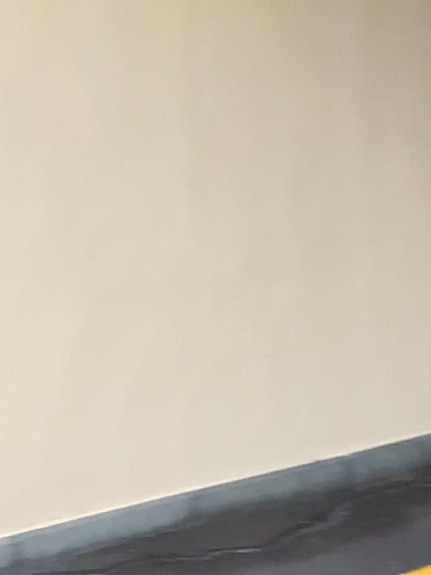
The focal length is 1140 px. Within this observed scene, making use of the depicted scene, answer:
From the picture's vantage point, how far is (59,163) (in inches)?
132

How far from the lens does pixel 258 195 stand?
3738 millimetres

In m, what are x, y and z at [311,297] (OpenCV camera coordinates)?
(0.33, 0.03, 3.91)

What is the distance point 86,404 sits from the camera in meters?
3.53

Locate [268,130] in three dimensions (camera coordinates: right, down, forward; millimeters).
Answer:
(176, -512, 3722)

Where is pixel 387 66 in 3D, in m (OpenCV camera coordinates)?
(0.59, -0.76, 3.93)

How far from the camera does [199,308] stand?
3.69 metres

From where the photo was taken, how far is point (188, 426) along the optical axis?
374 cm

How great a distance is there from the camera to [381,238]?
4026 mm

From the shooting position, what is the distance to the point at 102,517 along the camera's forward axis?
3.62m

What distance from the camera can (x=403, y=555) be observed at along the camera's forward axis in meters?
3.52

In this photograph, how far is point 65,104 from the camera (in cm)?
334
